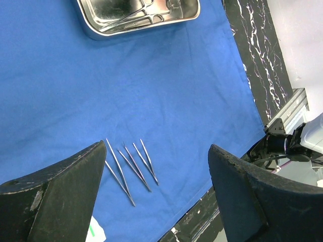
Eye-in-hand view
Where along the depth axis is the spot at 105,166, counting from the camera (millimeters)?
332 millimeters
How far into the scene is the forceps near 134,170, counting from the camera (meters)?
0.358 meters
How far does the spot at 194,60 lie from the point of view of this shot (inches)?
17.3 inches
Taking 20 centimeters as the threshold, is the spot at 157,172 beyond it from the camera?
yes
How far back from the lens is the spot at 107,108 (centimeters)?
33.6 centimeters
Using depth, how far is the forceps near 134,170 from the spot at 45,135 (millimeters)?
158 millimeters
